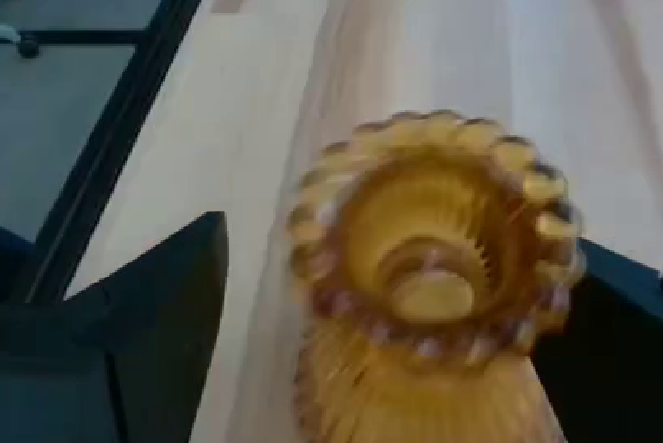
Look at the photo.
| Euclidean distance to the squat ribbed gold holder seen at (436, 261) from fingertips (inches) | 0.9 |
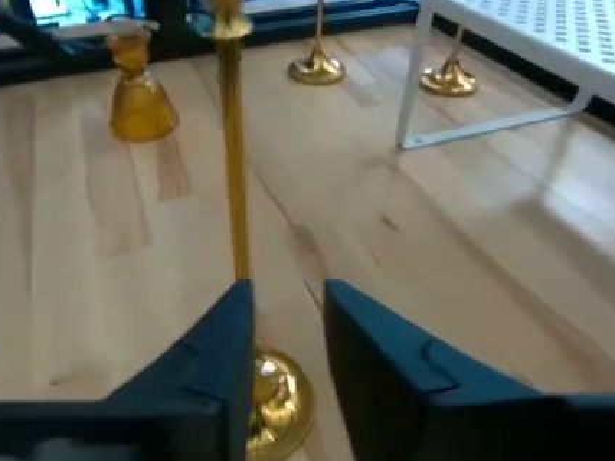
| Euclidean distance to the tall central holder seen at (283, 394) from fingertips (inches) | 6.3 |
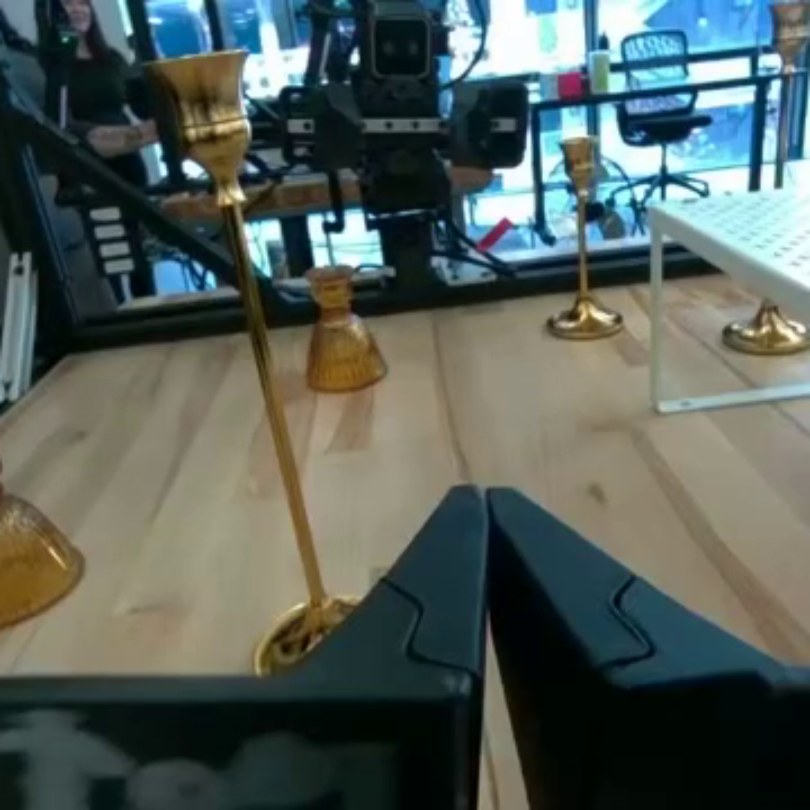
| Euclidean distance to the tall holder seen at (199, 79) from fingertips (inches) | 6.7 |
